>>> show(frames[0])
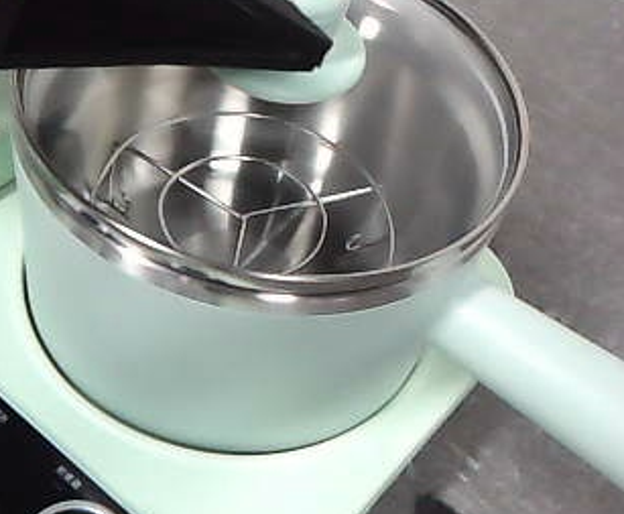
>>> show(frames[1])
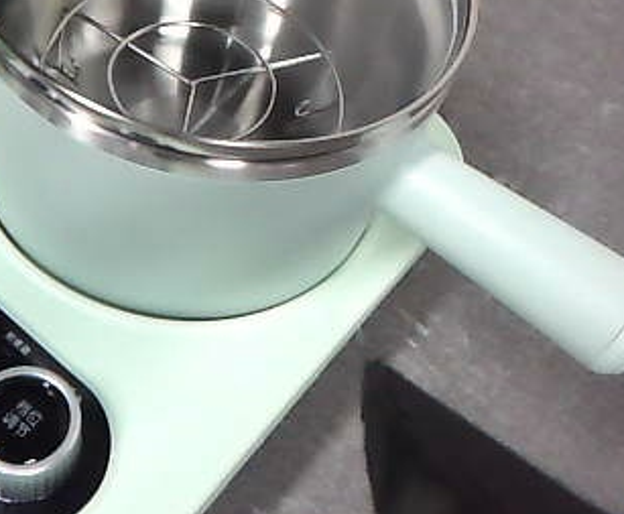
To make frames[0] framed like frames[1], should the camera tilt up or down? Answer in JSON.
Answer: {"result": "down"}
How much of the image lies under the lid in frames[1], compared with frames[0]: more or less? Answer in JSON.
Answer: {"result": "more"}
